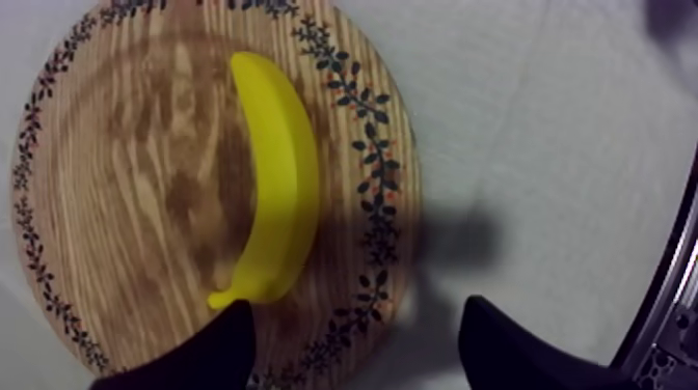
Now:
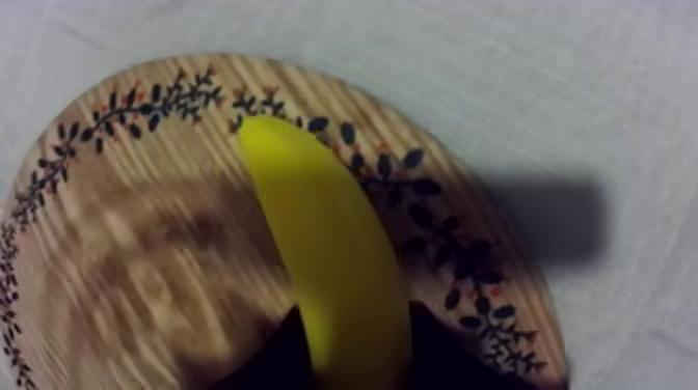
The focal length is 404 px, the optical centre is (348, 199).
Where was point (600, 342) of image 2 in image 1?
[448, 186]
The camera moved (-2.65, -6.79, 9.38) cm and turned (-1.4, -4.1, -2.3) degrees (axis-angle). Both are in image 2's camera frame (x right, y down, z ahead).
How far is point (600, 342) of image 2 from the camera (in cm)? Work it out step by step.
Same point in image 1: (448, 186)
Lens distortion: too large to triangulate
Depth by eye ≈ 13.0 cm
